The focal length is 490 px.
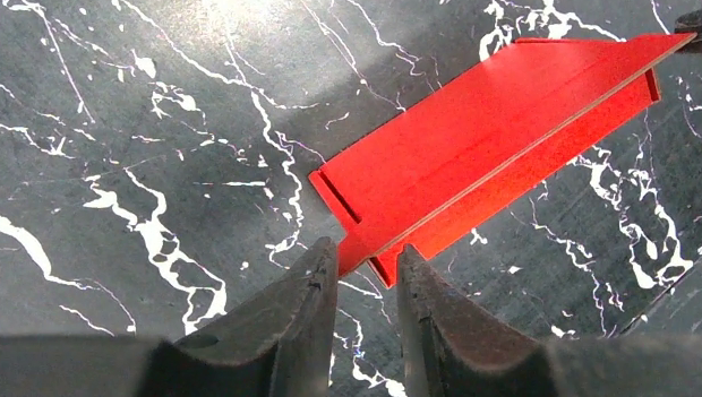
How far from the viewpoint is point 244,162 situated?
0.23 meters

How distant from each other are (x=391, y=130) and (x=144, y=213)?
0.389 feet

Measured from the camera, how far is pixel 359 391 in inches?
11.02

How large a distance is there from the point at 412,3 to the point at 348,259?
13.5cm

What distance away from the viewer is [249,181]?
0.23 m

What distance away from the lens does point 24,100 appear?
0.20 meters

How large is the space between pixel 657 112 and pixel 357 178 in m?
0.20

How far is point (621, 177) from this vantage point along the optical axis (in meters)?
0.28

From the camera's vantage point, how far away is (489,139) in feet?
0.55

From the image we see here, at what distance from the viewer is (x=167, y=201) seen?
227 mm

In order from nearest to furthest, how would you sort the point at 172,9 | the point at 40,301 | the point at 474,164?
the point at 474,164, the point at 172,9, the point at 40,301

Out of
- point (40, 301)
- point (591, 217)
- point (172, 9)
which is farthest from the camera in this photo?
point (591, 217)

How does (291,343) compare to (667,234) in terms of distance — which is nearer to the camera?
(291,343)

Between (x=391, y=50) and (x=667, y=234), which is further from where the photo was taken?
(x=667, y=234)

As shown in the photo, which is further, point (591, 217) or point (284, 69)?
point (591, 217)

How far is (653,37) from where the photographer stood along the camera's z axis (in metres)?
0.16

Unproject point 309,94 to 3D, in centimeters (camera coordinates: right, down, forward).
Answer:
(-1.9, -4.8, 22.8)

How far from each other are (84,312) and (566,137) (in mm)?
223

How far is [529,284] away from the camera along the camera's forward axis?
287 mm

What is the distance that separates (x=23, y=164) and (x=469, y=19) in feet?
0.69

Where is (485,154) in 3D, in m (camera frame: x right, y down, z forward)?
(0.045, -0.015, 0.162)

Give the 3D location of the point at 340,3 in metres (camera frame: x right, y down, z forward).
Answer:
(-0.005, -0.088, 0.219)

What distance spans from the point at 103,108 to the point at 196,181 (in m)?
0.05
